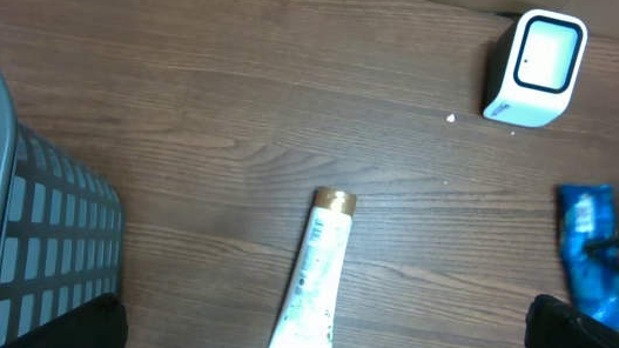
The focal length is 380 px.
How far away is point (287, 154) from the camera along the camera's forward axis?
49.2cm

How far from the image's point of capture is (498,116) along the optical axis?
505 mm

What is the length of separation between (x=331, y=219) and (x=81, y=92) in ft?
1.173

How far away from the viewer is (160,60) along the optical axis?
1.664ft

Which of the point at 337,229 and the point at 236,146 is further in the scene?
the point at 236,146

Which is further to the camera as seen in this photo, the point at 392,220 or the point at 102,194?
the point at 392,220

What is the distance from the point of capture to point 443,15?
542 millimetres

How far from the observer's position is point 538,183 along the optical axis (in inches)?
19.80

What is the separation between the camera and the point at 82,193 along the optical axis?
0.325 m

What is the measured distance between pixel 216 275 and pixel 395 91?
0.332 metres

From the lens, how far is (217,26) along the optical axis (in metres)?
0.520

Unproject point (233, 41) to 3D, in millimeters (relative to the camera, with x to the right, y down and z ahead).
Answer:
(-102, -177, 517)

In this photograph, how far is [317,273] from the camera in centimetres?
43.0

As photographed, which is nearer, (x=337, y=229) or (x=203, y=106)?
(x=337, y=229)

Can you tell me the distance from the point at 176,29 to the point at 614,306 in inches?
25.99

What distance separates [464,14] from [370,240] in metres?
0.352

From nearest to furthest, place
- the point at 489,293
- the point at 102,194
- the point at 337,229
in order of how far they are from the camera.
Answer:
the point at 102,194 < the point at 337,229 < the point at 489,293

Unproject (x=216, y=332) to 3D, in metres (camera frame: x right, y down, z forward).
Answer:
(-0.109, 0.186, 0.448)

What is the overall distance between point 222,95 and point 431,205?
30.7 centimetres

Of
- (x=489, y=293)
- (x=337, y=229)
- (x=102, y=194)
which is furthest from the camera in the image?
(x=489, y=293)

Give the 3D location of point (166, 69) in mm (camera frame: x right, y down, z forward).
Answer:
(-187, -136, 505)

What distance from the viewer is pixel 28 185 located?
0.240m

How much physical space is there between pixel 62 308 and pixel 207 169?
22.9 cm
